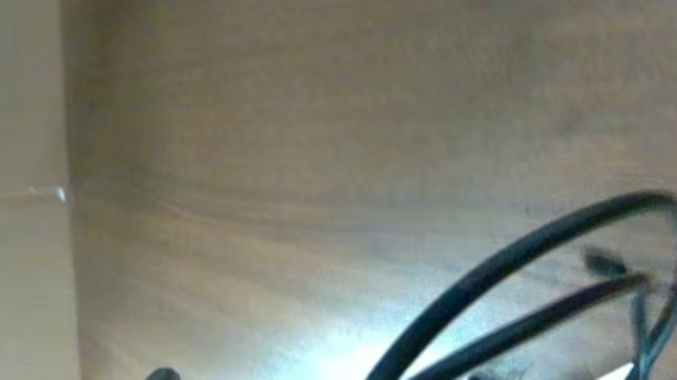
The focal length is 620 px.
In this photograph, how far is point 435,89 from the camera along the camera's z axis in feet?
1.311

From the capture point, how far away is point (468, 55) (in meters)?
0.379

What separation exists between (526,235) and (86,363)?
2.664 ft

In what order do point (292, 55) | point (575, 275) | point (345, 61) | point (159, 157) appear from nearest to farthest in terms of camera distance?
point (575, 275) < point (345, 61) < point (292, 55) < point (159, 157)

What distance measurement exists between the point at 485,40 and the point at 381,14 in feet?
0.293

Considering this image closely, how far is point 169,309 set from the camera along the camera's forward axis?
27.84 inches

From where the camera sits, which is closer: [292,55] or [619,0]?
[619,0]

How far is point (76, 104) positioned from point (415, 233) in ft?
2.151

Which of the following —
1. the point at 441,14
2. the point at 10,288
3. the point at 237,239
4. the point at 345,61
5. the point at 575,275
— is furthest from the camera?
the point at 10,288

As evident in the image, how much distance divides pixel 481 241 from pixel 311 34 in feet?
0.704

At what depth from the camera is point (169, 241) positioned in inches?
27.30

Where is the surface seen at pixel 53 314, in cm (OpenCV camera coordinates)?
(-43.8, 19.2, 92.1)

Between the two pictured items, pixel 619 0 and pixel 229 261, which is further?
pixel 229 261

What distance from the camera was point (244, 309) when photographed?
58.8 cm

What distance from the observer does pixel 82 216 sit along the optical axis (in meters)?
0.897

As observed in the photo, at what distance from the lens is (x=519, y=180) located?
0.362m

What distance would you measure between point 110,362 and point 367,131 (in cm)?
60.9

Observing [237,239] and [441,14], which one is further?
[237,239]

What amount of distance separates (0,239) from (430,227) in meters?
0.712

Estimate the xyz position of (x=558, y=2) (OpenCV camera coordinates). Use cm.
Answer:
(11.8, -10.1, 33.4)

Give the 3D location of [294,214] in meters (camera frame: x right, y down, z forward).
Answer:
(-0.038, 0.021, 0.518)

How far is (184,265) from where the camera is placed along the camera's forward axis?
2.200ft

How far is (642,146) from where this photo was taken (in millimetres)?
310
